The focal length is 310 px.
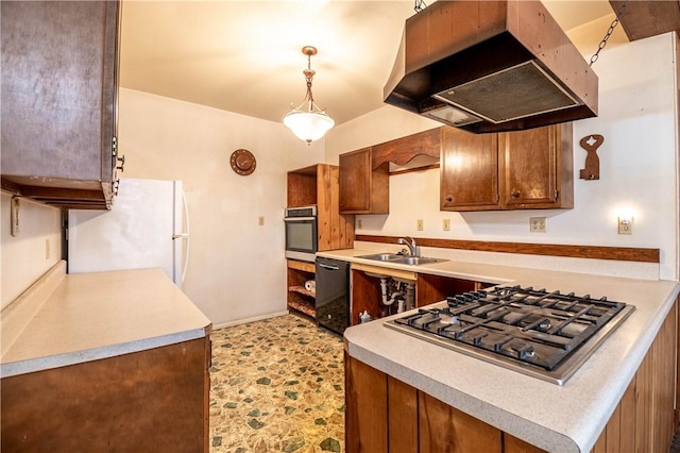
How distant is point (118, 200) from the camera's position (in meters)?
2.32

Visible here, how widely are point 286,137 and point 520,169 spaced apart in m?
2.85

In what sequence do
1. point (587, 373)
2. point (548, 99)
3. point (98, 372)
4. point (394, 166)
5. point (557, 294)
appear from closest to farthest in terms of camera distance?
1. point (587, 373)
2. point (98, 372)
3. point (548, 99)
4. point (557, 294)
5. point (394, 166)

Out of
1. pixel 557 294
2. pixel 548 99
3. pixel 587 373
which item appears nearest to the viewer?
pixel 587 373

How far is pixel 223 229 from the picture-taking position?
3615mm

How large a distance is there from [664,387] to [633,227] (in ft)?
2.91

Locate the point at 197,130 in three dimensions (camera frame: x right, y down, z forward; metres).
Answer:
(-1.56, -1.05, 3.41)

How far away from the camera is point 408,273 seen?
8.14 ft

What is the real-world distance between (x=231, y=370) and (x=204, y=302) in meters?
1.15

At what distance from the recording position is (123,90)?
300cm

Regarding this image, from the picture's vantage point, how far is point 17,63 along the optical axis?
688mm

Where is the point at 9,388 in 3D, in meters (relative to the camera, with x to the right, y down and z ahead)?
(-0.88, 0.43, 0.83)

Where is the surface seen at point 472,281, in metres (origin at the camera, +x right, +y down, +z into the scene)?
(0.91, 0.37, 2.14)

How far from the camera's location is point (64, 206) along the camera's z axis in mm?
1902

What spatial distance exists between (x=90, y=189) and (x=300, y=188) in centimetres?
315

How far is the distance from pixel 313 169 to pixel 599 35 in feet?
9.07

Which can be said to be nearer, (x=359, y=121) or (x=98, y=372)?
(x=98, y=372)

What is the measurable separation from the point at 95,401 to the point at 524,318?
1.40m

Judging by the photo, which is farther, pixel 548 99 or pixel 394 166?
pixel 394 166

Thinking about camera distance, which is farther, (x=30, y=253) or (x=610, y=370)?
(x=30, y=253)

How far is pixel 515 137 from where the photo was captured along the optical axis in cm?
209

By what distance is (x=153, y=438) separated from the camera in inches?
40.3

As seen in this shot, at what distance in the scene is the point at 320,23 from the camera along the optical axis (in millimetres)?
2039
